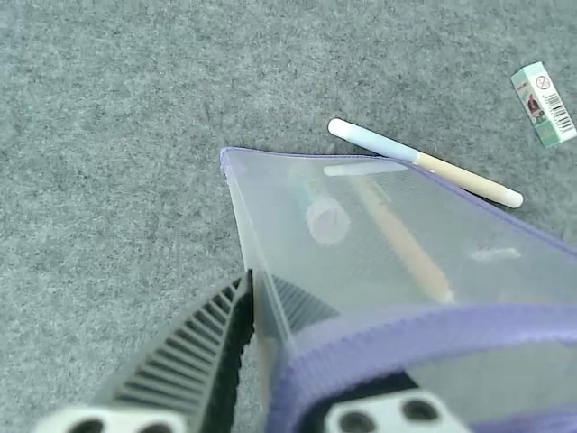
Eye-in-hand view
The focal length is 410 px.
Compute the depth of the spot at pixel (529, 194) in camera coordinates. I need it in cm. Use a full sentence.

The image puts the spot at pixel (529, 194) at a depth of 28.9 cm.

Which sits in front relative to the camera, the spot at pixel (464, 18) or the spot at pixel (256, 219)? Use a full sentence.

For the spot at pixel (464, 18) versus the spot at pixel (256, 219), closer to the camera is the spot at pixel (256, 219).

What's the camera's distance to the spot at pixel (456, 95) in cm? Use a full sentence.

From where the picture was taken, the spot at pixel (456, 95) is about 29.6 cm away.

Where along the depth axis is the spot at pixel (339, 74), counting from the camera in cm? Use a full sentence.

The spot at pixel (339, 74) sits 29.0 cm from the camera.

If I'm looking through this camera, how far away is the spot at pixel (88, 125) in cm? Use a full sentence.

The camera is separated from the spot at pixel (88, 125) by 26.9 cm.

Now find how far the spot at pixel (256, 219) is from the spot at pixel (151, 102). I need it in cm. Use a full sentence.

Measured in 3D, the distance from the spot at pixel (151, 102) to the spot at pixel (256, 219) is 14.4 cm.

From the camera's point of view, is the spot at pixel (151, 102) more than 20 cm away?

yep

